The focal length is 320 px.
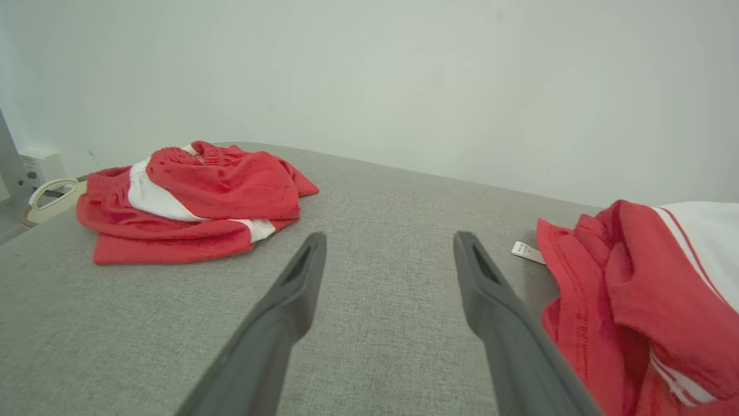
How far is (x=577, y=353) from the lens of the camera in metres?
0.189

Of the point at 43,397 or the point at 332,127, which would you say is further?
the point at 332,127

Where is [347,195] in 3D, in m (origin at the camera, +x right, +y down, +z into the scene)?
(-0.024, -0.014, 0.355)

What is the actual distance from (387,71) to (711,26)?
1.747 feet

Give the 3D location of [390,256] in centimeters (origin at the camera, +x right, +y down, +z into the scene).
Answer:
(1.8, 4.0, 27.0)

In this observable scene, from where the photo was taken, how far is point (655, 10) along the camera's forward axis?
18.48 inches

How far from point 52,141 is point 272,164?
75.1cm

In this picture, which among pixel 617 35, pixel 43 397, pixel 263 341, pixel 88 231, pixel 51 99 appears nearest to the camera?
pixel 263 341

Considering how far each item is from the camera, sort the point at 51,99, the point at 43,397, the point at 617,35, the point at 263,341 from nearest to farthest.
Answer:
the point at 263,341, the point at 43,397, the point at 617,35, the point at 51,99

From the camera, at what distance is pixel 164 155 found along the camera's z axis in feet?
0.835

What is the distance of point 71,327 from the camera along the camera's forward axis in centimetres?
19.5

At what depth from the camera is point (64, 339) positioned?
18.9 centimetres

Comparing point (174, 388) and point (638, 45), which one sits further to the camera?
point (638, 45)

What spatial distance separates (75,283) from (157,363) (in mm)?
98

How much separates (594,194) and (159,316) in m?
0.707

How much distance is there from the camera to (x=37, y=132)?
705mm

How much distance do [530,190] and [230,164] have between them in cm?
55.2

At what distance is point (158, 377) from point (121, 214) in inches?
5.54

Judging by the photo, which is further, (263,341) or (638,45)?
(638,45)

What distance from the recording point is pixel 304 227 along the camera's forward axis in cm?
29.2

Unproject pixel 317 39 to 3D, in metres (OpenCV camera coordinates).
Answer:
(-0.090, -0.290, 0.556)

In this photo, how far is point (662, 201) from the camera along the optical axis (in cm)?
59.1

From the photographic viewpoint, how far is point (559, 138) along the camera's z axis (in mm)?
573
